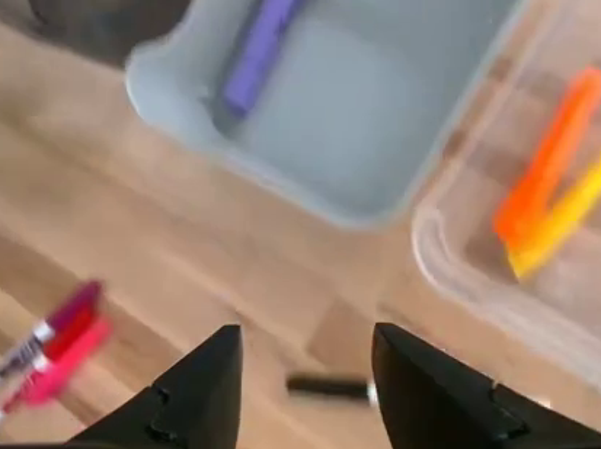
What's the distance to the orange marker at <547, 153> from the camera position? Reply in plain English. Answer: From where the picture was taken, the orange marker at <547, 153> is about 225 millimetres away.
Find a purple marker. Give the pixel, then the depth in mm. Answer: <259, 54>, 264 millimetres
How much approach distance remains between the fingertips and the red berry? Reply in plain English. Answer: This photo doesn't show any red berry.
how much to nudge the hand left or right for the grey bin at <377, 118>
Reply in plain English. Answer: Measured left/right from the fingertips, the grey bin at <377, 118> sits 48 millimetres right.
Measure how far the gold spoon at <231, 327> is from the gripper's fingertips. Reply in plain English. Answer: I don't see any gold spoon in this image.
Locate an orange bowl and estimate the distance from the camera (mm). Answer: I don't see an orange bowl.
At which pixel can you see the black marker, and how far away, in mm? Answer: <331, 385>, 270 millimetres
